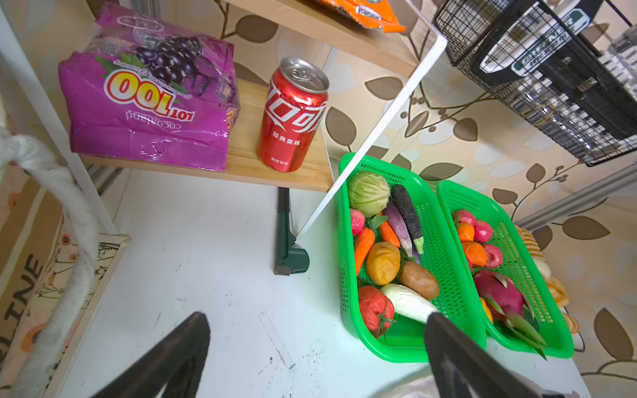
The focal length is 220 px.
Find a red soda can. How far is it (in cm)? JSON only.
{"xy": [299, 83], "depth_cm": 21.8}
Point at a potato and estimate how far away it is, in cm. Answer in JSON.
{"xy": [416, 278], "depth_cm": 43.4}
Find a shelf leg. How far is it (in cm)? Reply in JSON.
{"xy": [439, 46], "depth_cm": 18.4}
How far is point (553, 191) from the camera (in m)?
0.688
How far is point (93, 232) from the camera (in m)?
0.194
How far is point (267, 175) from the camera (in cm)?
28.9
